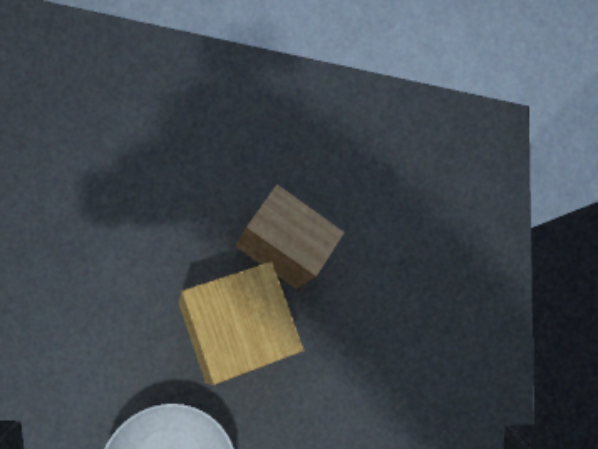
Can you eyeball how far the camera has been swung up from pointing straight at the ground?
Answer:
About 22°
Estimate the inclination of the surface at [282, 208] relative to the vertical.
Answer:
About 90°
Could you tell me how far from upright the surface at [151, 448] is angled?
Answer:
About 89°
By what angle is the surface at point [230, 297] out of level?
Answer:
About 0°
